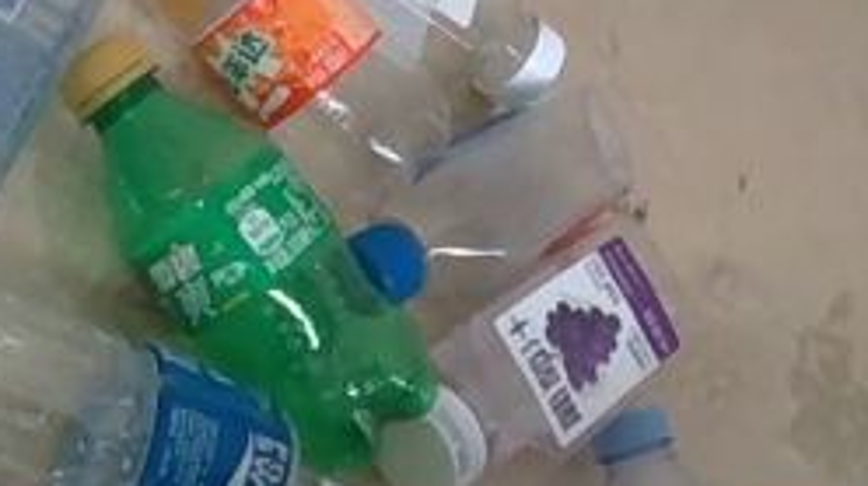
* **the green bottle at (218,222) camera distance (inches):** 16.8
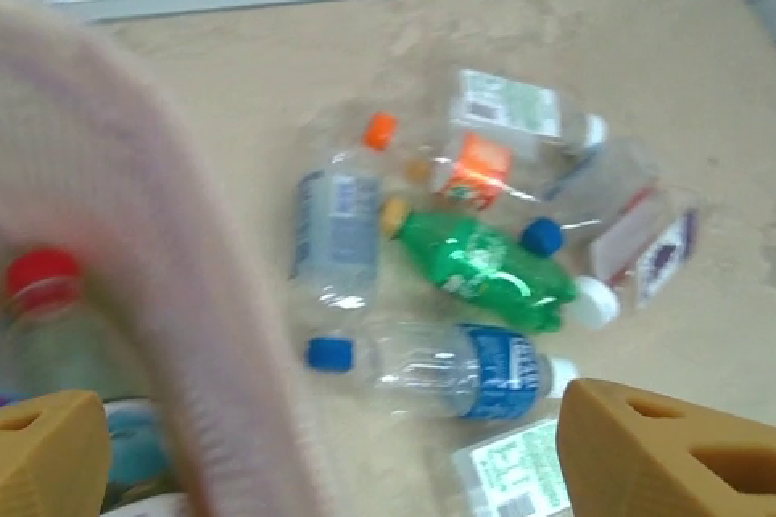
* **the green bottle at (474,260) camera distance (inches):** 18.0
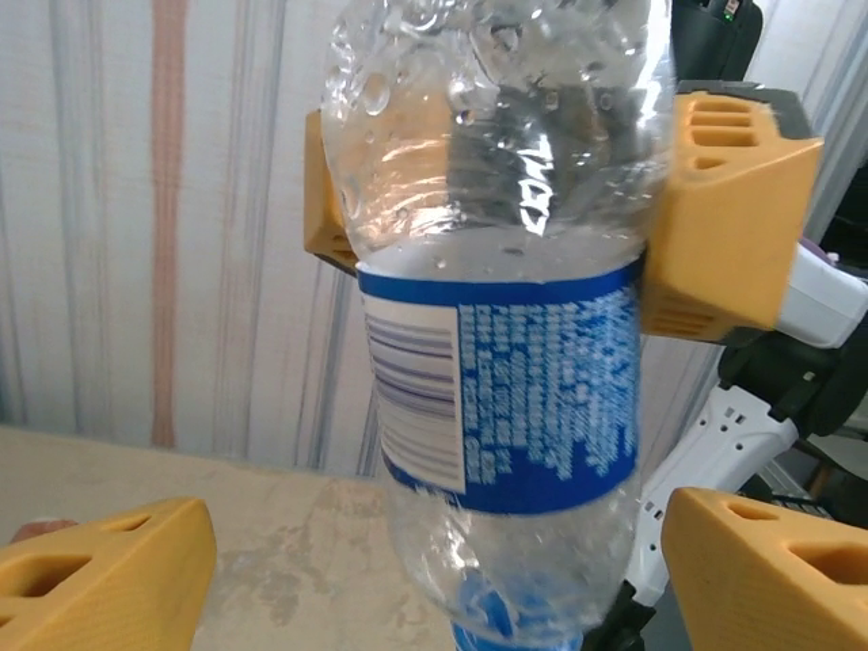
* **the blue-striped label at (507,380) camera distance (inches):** 3.2
